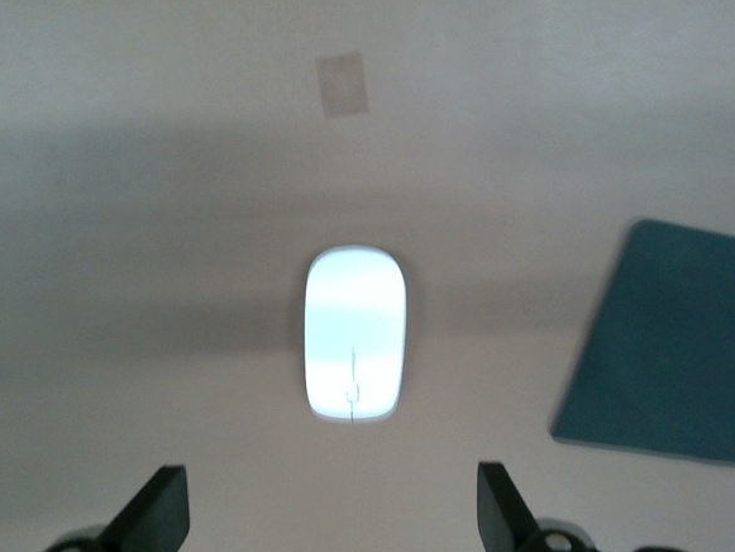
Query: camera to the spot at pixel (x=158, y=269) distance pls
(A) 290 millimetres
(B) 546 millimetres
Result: A
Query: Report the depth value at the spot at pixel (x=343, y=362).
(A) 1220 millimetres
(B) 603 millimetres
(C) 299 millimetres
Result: C
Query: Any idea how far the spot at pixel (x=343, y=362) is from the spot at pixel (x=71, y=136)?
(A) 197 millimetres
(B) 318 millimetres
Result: A
